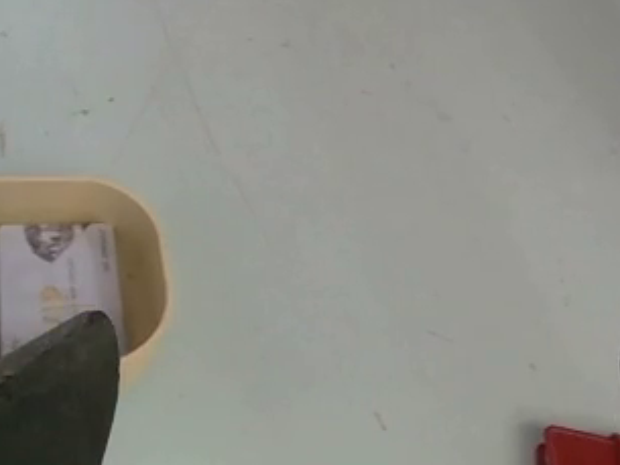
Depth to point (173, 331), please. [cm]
Approximately 44.3 cm.
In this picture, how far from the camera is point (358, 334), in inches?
Approximately 18.6 in.
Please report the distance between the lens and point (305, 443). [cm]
Approximately 42.9 cm.
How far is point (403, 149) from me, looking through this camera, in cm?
Approximately 56.1 cm.
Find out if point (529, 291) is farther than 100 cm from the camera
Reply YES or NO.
NO.
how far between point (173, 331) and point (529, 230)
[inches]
Approximately 9.5 in.
